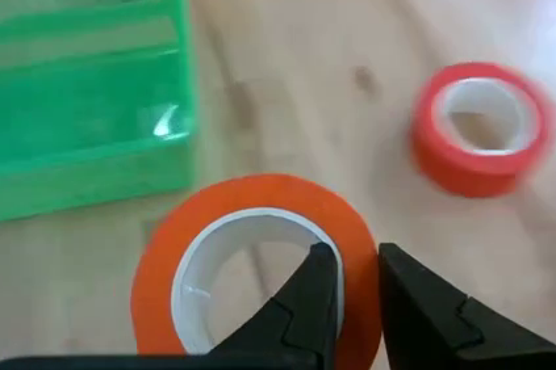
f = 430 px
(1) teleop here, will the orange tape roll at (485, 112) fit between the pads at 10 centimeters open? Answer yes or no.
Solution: Yes.
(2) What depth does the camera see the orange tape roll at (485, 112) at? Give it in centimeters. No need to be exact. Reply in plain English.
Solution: The camera sees the orange tape roll at (485, 112) at a depth of 22 centimeters.
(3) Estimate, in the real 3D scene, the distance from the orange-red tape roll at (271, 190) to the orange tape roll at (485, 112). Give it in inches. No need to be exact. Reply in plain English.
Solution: The segment joining the orange-red tape roll at (271, 190) and the orange tape roll at (485, 112) has a length of 6 inches.
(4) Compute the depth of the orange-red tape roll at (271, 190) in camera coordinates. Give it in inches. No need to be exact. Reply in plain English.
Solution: Relative to the camera, the orange-red tape roll at (271, 190) sits at a depth of 5 inches.
